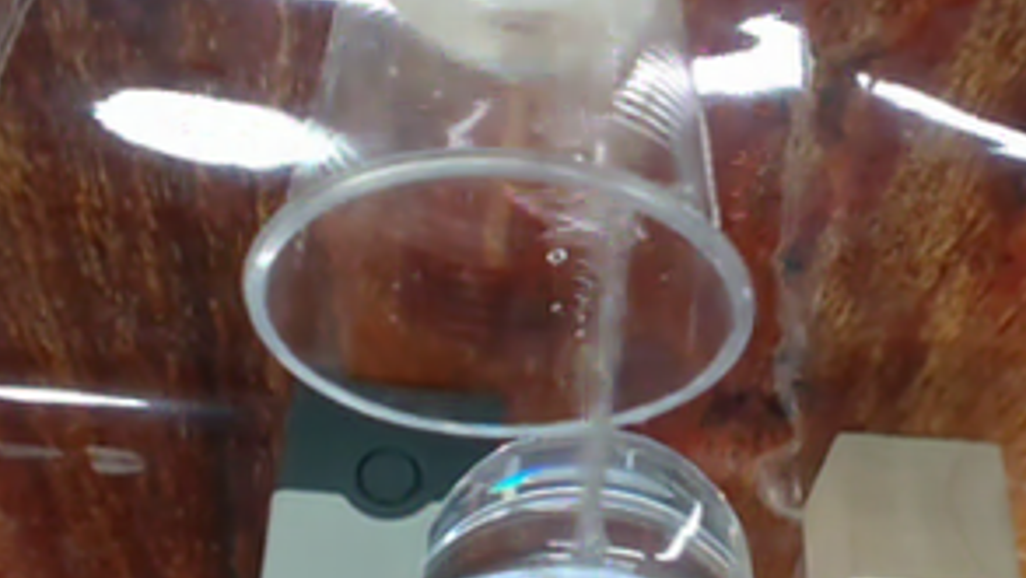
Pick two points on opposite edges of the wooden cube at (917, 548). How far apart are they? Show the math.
Physical span ≈ 7.4 cm
Endpoints: (807, 548), (1013, 548)
Span in the image = 1013 - 807 = 206 px
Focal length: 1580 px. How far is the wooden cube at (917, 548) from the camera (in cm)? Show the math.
Distance = focal length × physical span / span in the image = 1580 × 7.4 / 206 = 56.8 cm
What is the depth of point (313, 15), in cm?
39.8
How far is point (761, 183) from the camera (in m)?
0.450
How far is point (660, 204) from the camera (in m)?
0.210
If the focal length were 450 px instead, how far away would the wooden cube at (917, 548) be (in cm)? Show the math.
Distance = focal length × physical span / span in the image = 450 × 7.4 / 206 = 16.2 cm
